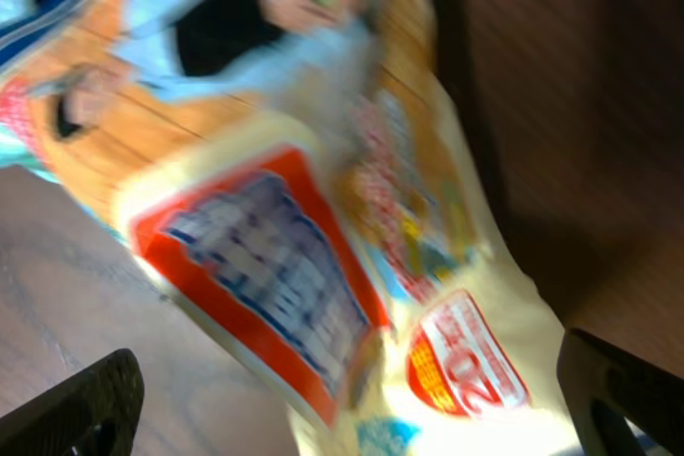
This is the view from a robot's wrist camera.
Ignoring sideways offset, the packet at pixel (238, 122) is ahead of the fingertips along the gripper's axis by 1.0 inches.
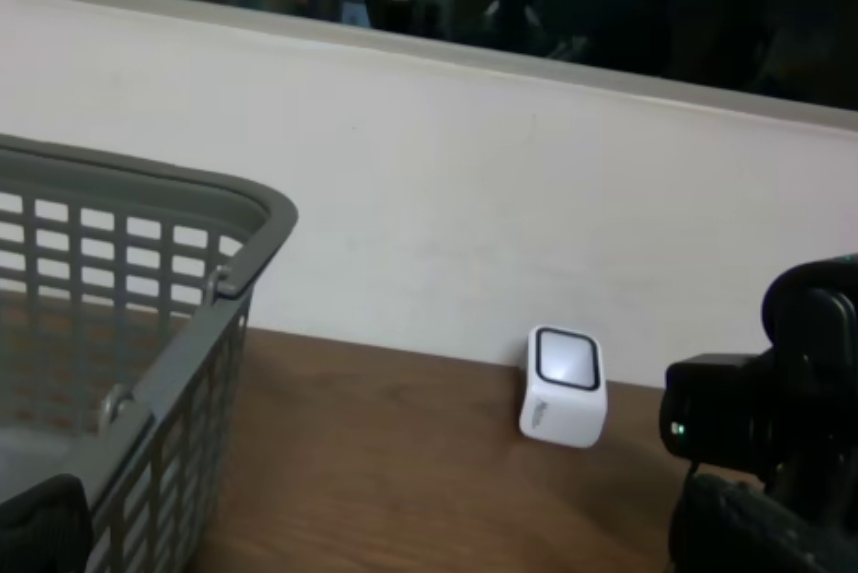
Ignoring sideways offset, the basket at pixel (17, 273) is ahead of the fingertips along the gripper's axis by 13.4 inches.
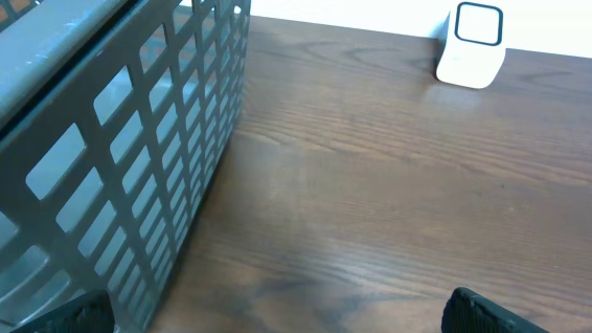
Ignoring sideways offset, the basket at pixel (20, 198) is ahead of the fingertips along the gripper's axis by 0.9 inches.
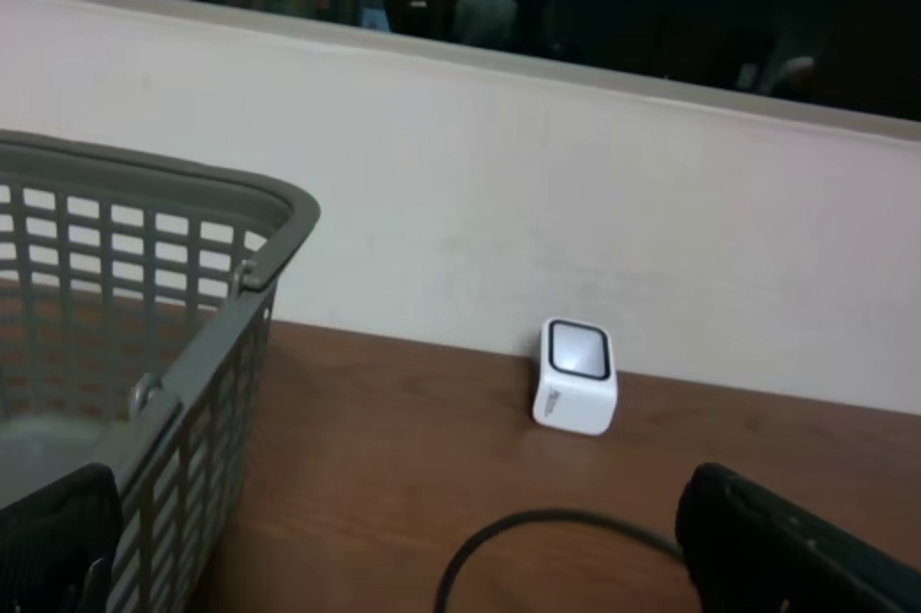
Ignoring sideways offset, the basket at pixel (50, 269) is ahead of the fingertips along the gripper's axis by 13.5 inches.
